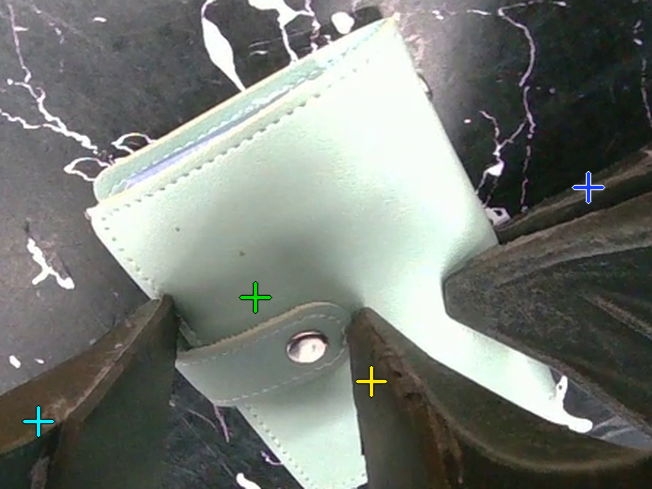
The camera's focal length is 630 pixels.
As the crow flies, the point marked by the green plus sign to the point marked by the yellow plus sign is 4 cm.
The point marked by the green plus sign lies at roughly 14 cm from the camera.
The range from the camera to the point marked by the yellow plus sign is 12 cm.
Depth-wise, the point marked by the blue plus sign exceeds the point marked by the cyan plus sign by 6 cm.
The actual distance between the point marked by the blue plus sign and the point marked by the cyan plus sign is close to 11 cm.
